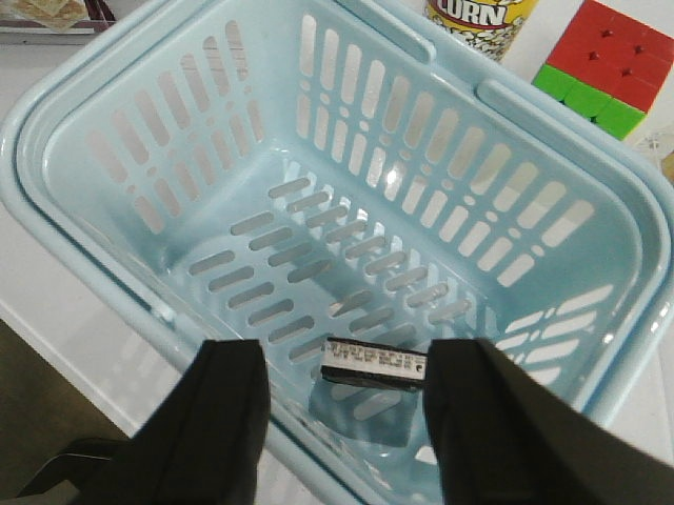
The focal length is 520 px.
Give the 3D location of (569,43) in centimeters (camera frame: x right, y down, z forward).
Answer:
(19.0, -15.9, 42.3)

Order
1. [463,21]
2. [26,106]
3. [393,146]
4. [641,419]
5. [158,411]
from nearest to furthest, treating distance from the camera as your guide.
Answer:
1. [158,411]
2. [26,106]
3. [393,146]
4. [641,419]
5. [463,21]

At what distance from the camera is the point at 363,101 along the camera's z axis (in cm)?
36.3

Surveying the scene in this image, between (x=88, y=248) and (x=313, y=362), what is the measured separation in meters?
0.206

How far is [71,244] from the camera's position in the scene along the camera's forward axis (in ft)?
0.797

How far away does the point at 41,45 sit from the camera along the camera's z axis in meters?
0.503

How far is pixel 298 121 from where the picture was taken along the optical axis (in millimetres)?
438

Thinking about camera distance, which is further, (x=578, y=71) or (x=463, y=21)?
(x=463, y=21)

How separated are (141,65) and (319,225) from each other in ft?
0.649

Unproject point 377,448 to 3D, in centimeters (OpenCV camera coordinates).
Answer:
(3.2, 15.1, 37.8)

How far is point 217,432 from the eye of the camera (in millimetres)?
82

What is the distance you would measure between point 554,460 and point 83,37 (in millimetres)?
562

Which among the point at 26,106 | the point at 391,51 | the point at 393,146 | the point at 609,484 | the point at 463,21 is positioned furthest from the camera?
the point at 463,21

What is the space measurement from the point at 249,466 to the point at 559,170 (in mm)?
257

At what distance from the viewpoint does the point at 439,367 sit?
0.102 meters

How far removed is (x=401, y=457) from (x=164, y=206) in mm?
254

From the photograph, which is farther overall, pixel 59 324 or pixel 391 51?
pixel 59 324

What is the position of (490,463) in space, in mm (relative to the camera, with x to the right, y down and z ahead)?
(23, 33, 77)

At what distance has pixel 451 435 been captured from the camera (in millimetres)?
88

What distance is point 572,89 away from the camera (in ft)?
1.375

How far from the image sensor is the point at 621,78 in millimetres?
412

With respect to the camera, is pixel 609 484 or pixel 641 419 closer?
pixel 609 484

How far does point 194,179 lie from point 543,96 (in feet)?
0.840
